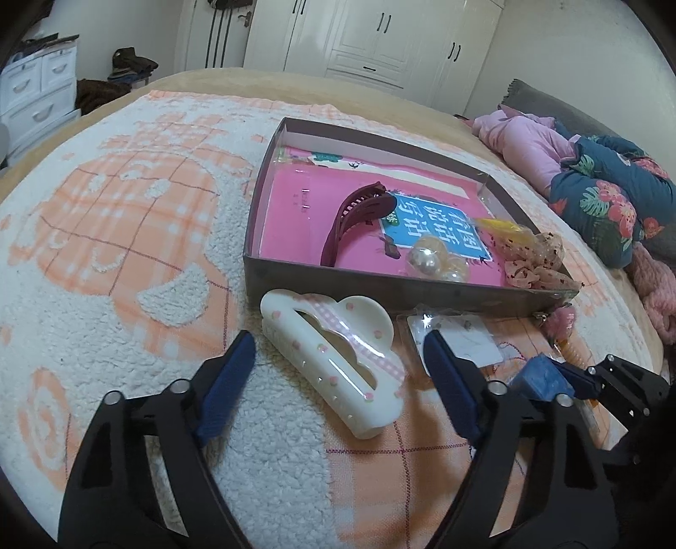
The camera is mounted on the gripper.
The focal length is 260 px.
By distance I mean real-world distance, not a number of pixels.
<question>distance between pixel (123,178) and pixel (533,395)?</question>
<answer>36.2 cm.</answer>
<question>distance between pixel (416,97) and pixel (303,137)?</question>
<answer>268.1 cm.</answer>
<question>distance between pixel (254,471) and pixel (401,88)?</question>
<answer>289.3 cm.</answer>
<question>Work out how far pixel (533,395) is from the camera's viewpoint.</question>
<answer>10.5 cm.</answer>
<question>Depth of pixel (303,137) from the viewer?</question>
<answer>27.4 cm.</answer>
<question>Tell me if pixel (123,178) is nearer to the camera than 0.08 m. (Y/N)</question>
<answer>N.</answer>
